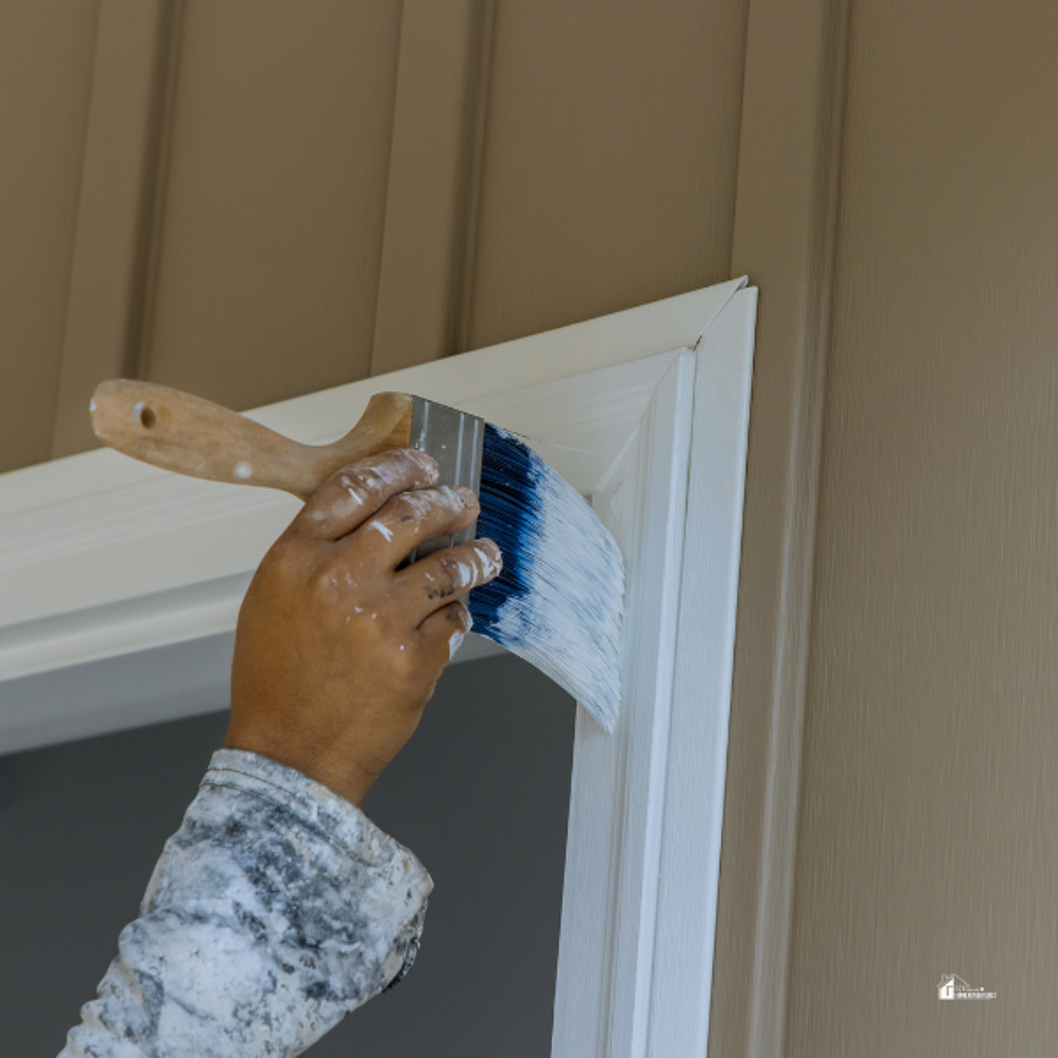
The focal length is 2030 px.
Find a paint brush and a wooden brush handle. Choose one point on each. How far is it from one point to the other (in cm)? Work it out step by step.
Paint brush: pixel (471, 454), depth ≈ 84.5 cm
Wooden brush handle: pixel (235, 436), depth ≈ 78.6 cm
Offset in the image plane ≈ 9.0 cm
Depth offset = 84.5 - 78.6 = 5.9 cm
Straight-line distance = √(offset in the image plane² + depth offset²) = √(9.0² + 5.9²) = 10.8 cm
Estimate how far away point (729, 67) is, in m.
0.951
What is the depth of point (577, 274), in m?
0.980
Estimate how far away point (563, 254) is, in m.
0.989
